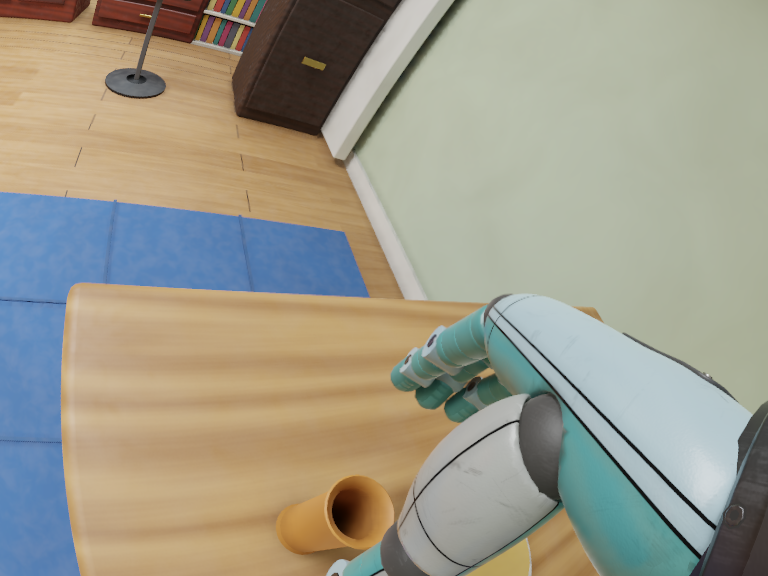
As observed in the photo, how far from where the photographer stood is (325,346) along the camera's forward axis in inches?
15.86

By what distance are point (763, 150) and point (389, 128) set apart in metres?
1.667

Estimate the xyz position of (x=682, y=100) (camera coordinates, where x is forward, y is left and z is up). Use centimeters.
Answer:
(82.2, -87.4, 54.9)

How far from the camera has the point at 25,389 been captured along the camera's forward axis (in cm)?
66.3

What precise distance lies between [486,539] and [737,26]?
142.4cm

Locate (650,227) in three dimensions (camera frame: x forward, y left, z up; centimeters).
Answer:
(93.3, -76.1, 17.3)

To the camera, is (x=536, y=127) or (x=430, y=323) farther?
(x=536, y=127)

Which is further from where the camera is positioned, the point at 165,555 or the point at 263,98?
the point at 263,98

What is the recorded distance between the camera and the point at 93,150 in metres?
1.229

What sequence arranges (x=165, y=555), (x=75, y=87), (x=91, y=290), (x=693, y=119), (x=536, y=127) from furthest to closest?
(x=75, y=87) > (x=536, y=127) > (x=693, y=119) > (x=91, y=290) > (x=165, y=555)

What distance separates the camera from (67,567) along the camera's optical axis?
493mm

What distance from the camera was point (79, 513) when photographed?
0.182 meters

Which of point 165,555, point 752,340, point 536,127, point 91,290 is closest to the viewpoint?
point 165,555

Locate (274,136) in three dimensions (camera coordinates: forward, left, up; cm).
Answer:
(199.7, 60.3, 83.5)

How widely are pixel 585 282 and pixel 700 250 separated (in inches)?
14.86

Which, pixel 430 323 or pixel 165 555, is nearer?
pixel 165 555

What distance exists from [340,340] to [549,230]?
3.333 feet

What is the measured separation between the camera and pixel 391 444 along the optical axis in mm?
369

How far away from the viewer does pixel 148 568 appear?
0.613 ft

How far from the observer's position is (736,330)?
2.364ft

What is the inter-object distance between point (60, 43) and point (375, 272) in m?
2.405

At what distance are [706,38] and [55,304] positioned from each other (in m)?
2.056

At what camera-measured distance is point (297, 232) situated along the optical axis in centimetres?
159.0
